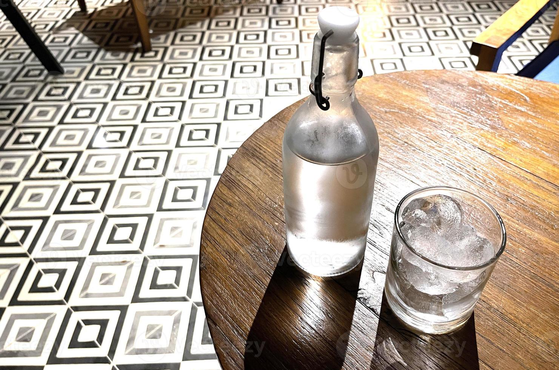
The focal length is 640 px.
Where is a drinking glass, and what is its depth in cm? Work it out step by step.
Position in the image: (436, 280)
Edge pixels: (412, 327), (475, 195)
Size in the image = sqrt((475 - 412)^2 + (327 - 195)^2) = 146 px
Physical size: about 11.7 cm
Depth = focal length * physical size / size in the image = 640 * 11.7 / 146 = 51.3 cm
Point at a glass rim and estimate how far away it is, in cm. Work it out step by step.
Position in the image: (440, 264)
Edge pixels: (394, 211), (504, 246)
Size in the image = sqrt((504 - 394)^2 + (246 - 211)^2) = 115 px
Physical size: about 8.5 cm
Depth = focal length * physical size / size in the image = 640 * 8.5 / 115 = 47.3 cm
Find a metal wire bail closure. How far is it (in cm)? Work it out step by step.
Position in the image: (319, 75)
Edge pixels: (320, 108), (328, 31)
Size in the image = sqrt((328 - 320)^2 + (108 - 31)^2) = 77 px
Physical size: about 5.6 cm
Depth = focal length * physical size / size in the image = 640 * 5.6 / 77 = 46.5 cm
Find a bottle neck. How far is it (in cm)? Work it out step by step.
Position in the image: (336, 65)
Edge pixels: (335, 44), (338, 93)
Size in the image = sqrt((338 - 335)^2 + (93 - 44)^2) = 49 px
Physical size: about 3.5 cm
Depth = focal length * physical size / size in the image = 640 * 3.5 / 49 = 45.7 cm
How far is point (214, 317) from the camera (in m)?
0.56
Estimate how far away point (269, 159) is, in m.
0.69
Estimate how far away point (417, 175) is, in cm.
66.0
